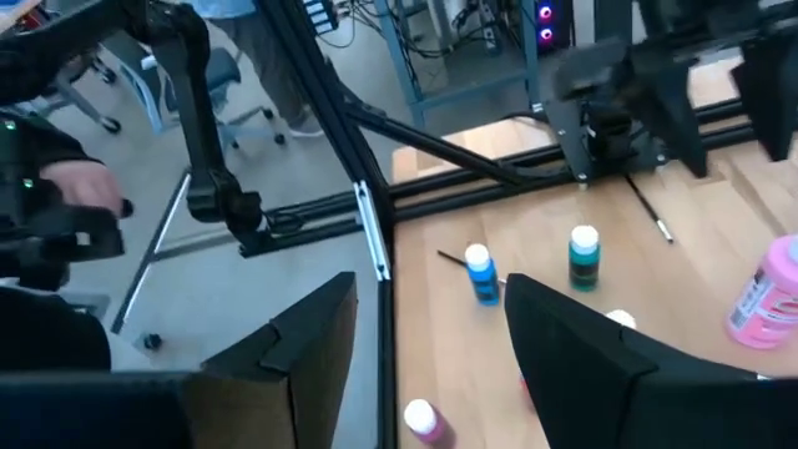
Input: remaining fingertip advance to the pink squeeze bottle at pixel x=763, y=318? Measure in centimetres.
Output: 22.4 centimetres forward.
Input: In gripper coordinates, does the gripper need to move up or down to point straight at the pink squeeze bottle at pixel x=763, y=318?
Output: For pointing at the pink squeeze bottle at pixel x=763, y=318, the required vertical shift in the end effector's frame is down.
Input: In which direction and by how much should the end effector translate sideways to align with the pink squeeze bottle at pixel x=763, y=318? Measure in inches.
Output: For the pink squeeze bottle at pixel x=763, y=318: 13.0 inches right.
